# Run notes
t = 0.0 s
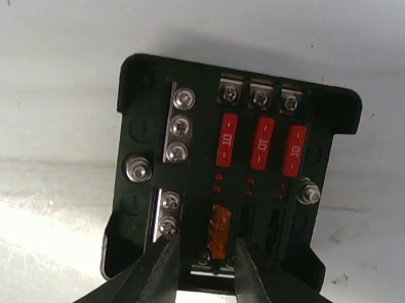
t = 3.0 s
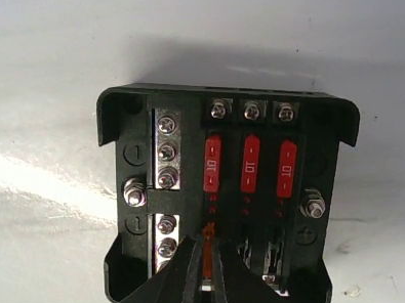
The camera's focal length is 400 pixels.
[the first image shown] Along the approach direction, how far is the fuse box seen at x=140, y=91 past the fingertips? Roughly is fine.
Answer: 5cm.
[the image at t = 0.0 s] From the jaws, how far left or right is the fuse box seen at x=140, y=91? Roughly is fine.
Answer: Best guess: 2cm to the left.
